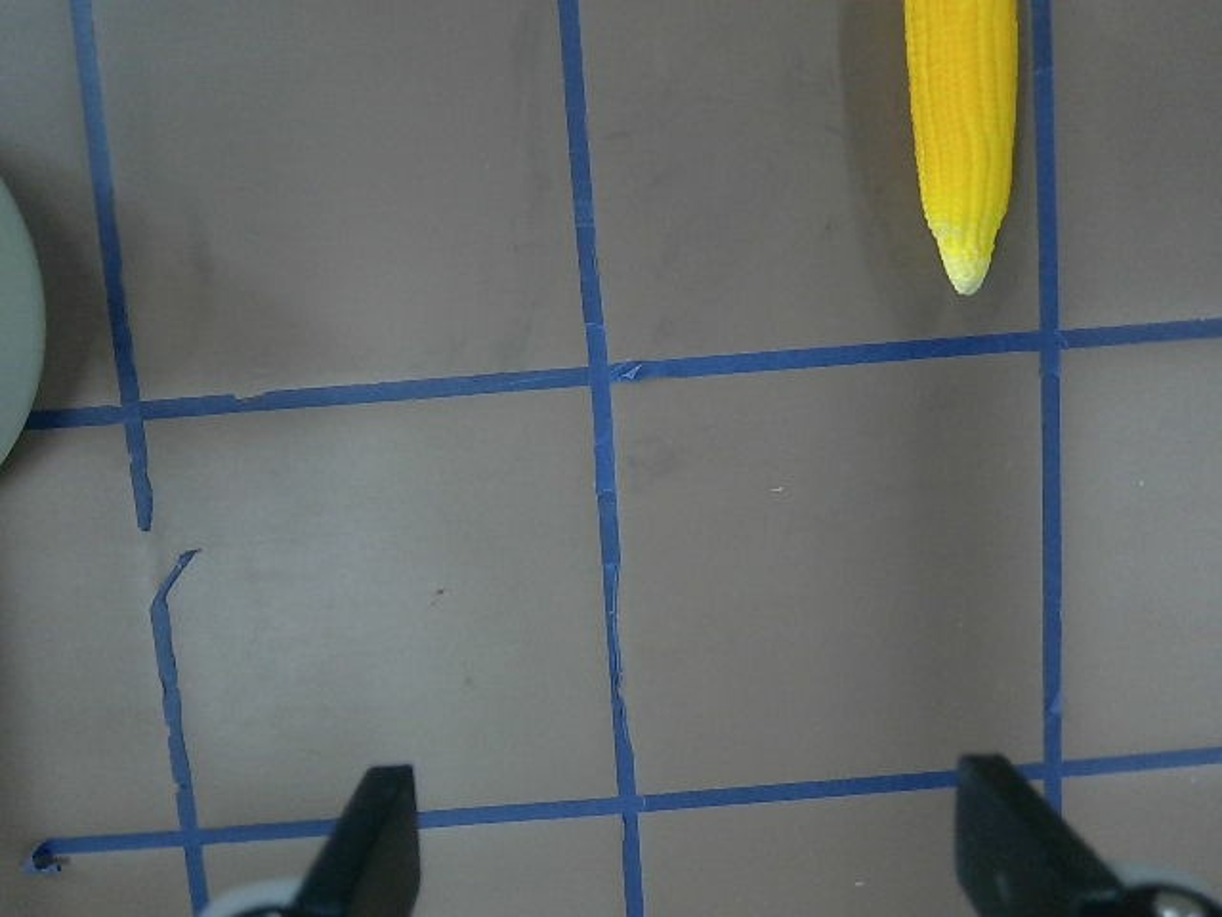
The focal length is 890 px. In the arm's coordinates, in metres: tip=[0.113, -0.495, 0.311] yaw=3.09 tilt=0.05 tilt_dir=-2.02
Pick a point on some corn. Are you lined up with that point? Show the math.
Corn: pixel (961, 134)
Spot straight below the gripper: (632, 534)
Offset right in the image ≈ 0.154 m
Offset up in the image ≈ 0.190 m
Image right, in the arm's axes = (cos(yaw), sin(yaw)) = (cos(3.09), sin(3.09)) = (-0.999, 0.052)
Image up, in the arm's axes = (-sin(yaw), cos(yaw)) = (-0.052, -0.999)
Move = offset right × image right + offset up × image up = 0.154 × (-0.999, 0.052) + 0.190 × (-0.052, -0.999) = (-0.164, -0.182) m
New position = tip + move = (0.113, -0.495) + (-0.164, -0.182) = (-0.051, -0.677) m
Length of the move = √((-0.164)² + (-0.182)²) = 0.245 m
Lined up (within 0.02 m)? 0.245 ≥ 0.02, so no
